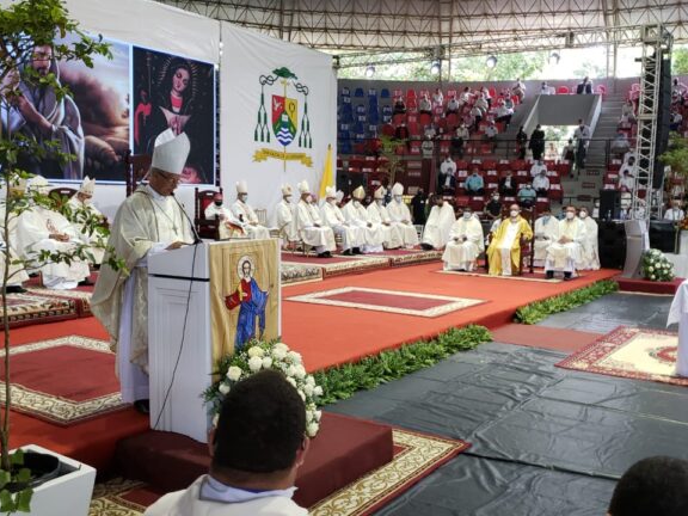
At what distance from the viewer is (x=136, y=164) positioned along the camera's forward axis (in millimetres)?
10555

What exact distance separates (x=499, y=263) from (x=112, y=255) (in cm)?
930

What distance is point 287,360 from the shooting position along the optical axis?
3.52 meters

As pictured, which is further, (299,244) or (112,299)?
(299,244)

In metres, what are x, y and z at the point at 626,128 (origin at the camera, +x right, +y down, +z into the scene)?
(7.68, -3.53, 19.78)

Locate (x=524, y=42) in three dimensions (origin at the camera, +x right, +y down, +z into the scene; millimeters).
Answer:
(6049, -7209, 24485)

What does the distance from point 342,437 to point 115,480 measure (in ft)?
3.50

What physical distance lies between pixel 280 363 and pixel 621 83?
2164 centimetres

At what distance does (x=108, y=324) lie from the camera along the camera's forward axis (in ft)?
12.8

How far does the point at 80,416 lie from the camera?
3.75 m

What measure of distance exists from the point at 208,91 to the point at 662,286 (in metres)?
8.32

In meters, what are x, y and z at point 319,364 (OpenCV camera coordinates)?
(-0.17, 0.73, 5.10)

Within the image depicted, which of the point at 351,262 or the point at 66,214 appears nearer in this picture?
the point at 66,214

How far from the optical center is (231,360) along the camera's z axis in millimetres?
3440

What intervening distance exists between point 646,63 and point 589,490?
10234 millimetres

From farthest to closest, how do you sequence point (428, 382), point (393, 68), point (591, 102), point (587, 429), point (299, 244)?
point (393, 68) → point (591, 102) → point (299, 244) → point (428, 382) → point (587, 429)

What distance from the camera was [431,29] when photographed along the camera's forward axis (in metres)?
24.1

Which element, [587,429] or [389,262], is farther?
[389,262]

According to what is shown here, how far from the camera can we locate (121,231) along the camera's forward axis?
3.83 metres

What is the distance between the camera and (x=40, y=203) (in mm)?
2441

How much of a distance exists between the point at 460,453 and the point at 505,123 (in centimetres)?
1921

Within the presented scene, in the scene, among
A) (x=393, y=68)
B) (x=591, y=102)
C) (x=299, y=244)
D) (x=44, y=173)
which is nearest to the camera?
(x=44, y=173)

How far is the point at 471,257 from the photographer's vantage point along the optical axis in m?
11.8
